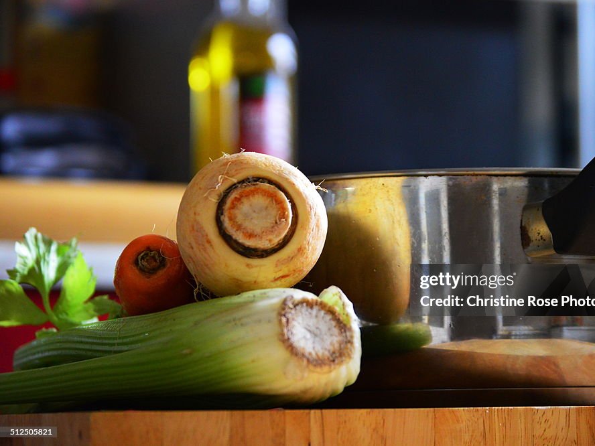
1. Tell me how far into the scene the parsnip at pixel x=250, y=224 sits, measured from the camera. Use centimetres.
60.2 cm
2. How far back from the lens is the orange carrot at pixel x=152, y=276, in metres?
0.658 m
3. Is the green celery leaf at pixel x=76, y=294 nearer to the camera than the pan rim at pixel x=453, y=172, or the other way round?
the pan rim
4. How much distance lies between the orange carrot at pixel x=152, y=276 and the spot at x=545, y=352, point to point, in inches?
8.0 in
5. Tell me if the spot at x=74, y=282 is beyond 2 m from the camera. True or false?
false
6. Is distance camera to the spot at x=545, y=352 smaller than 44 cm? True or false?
false
